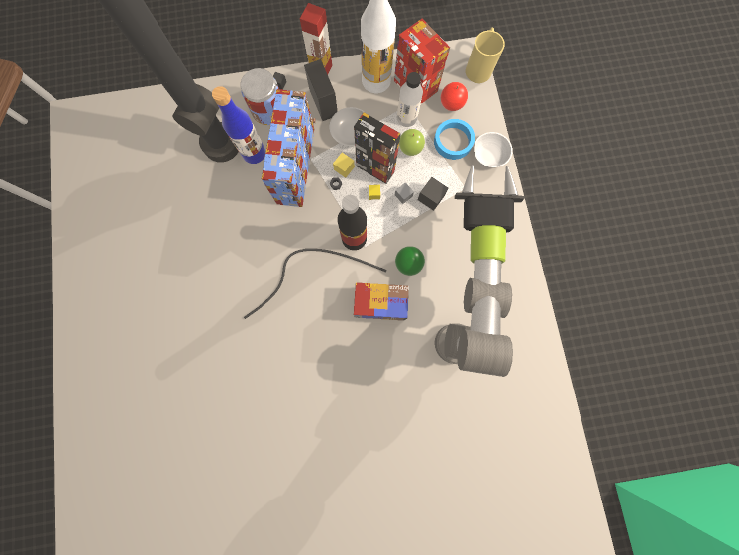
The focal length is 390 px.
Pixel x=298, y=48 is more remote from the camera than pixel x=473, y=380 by 39.1 inches.
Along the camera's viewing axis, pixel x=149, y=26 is 23.2 inches out.
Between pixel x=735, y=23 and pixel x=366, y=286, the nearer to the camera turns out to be pixel x=366, y=286.
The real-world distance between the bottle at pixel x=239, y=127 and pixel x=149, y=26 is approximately 9.7 inches.
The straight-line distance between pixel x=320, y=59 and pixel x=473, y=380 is 32.1 inches.
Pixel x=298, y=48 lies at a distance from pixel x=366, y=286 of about 61.6 inches.
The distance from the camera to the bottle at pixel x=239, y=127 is 32.2 inches.
